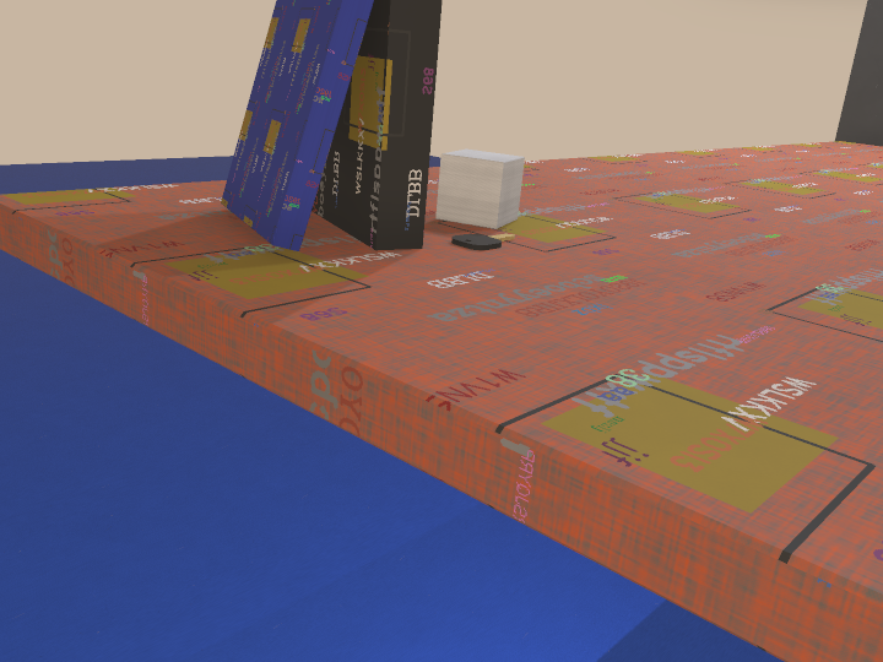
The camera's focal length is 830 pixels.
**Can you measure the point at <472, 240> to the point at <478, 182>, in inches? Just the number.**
2.7

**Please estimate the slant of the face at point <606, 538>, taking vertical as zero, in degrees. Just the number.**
0

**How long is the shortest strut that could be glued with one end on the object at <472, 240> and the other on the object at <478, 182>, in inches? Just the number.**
1.0

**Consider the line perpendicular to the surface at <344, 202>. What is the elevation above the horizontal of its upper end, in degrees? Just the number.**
0

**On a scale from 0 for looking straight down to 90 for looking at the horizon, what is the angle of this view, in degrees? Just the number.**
71

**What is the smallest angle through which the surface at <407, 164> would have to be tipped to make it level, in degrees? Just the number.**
90

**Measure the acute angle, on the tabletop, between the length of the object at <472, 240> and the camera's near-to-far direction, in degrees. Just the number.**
42

